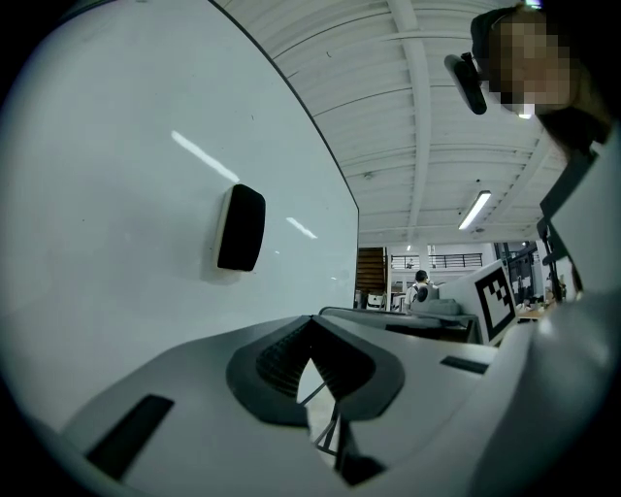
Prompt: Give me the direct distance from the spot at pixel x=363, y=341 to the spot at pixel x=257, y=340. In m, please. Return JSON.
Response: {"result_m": 0.06}

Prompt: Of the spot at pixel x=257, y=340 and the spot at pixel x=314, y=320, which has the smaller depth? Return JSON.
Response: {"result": "spot at pixel x=257, y=340"}

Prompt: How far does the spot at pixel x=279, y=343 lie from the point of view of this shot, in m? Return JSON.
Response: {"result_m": 0.07}

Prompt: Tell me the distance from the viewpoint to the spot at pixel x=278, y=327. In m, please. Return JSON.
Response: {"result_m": 0.08}

